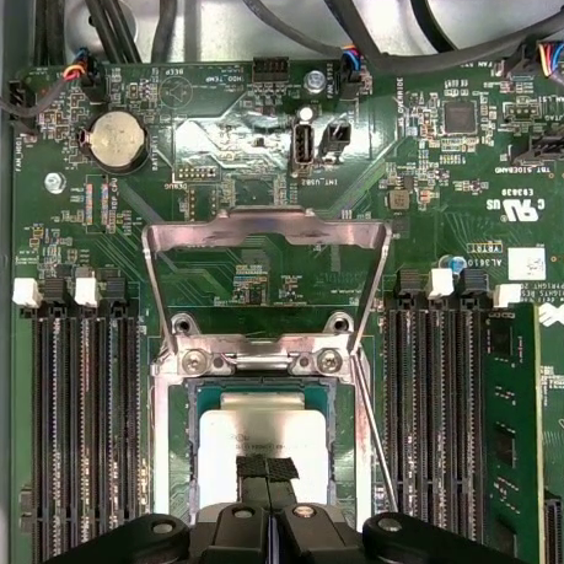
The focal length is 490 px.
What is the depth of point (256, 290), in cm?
17.4
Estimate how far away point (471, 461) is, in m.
0.17
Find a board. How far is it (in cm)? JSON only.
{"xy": [428, 165], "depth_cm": 17.3}
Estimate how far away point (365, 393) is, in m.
0.17
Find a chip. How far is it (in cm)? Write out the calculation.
Pixel: (458, 112)
Edge pixels: (444, 117), (476, 117)
Apparent size = 476 - 444 = 32 px
Real size ≈ 1.1 cm
Distance from the camera = focal length * real size / apparent size = 490 * 1.1 / 32 = 16.8 cm
